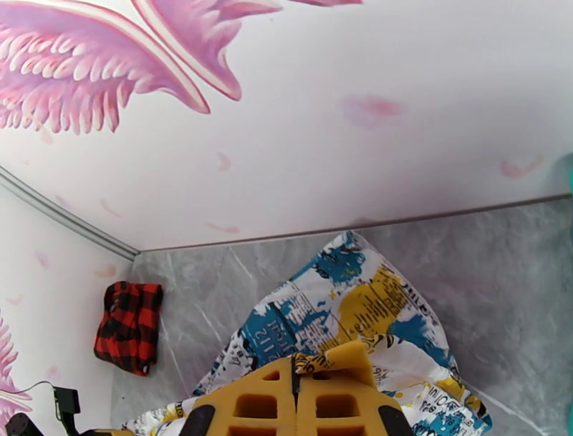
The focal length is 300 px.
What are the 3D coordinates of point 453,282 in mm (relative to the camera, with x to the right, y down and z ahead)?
(202, 80, 339)

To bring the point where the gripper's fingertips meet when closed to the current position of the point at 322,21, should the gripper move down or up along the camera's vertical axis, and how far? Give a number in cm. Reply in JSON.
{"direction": "up", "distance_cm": 19.4}

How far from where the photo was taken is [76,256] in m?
0.616

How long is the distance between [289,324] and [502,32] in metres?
0.423

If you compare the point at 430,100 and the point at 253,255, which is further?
the point at 253,255

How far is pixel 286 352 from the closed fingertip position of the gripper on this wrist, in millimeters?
321

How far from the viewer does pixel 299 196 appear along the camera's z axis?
41.1cm

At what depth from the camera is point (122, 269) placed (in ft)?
2.419

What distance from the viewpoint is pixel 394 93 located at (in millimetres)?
237

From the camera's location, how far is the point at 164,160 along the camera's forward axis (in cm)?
37.1

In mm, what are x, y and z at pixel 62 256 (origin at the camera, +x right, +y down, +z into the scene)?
(-582, 92, 577)

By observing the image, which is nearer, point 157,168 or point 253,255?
point 157,168

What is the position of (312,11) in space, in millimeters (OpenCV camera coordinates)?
(13, -149, 178)

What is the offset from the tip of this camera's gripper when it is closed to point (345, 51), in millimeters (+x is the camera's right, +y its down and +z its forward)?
(38, -180, 116)

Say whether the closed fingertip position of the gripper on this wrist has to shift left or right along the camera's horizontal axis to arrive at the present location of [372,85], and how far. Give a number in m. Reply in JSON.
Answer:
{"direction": "right", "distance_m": 0.064}

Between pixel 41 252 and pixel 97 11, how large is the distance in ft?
2.061

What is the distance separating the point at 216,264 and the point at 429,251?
381mm

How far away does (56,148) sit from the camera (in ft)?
1.163

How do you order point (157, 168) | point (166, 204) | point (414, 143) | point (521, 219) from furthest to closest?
1. point (166, 204)
2. point (157, 168)
3. point (521, 219)
4. point (414, 143)

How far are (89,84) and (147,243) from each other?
517 mm

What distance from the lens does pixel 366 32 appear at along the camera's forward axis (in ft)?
0.616

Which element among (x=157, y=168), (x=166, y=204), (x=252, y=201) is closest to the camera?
(x=157, y=168)

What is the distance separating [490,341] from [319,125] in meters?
0.319

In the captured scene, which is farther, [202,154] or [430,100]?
[202,154]

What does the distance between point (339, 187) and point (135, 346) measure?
53.7 cm

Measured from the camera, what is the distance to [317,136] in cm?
30.3

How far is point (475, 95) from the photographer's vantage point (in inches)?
8.44
